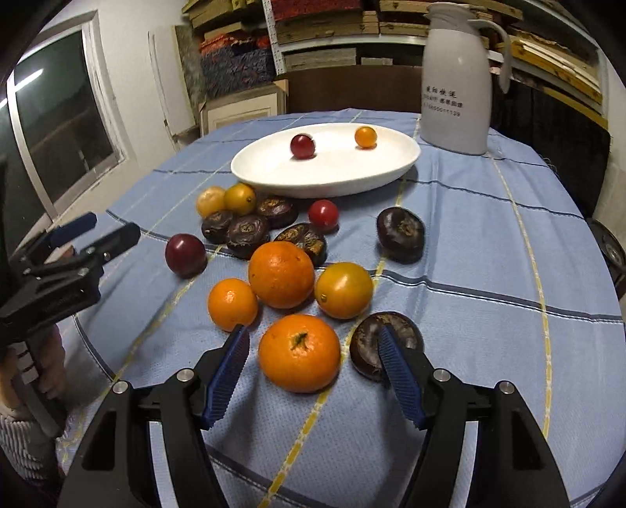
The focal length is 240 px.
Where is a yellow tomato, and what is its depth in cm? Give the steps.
Pixel: (344, 290)
Opposite edges: (320, 306), (368, 274)
Apparent size = √((368 - 320)² + (306 - 274)²) = 58 px
Real size ≈ 3.5 cm
Distance from the camera = focal length · real size / apparent size = 240 · 3.5 / 58 = 14.5 cm
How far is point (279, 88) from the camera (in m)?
1.002
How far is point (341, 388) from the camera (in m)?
0.126
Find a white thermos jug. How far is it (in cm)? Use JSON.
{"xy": [442, 118], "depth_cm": 31.1}
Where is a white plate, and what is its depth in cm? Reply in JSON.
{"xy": [342, 168], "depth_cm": 29.8}
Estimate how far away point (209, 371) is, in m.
0.075
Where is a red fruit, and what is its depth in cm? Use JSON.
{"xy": [186, 254], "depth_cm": 19.3}
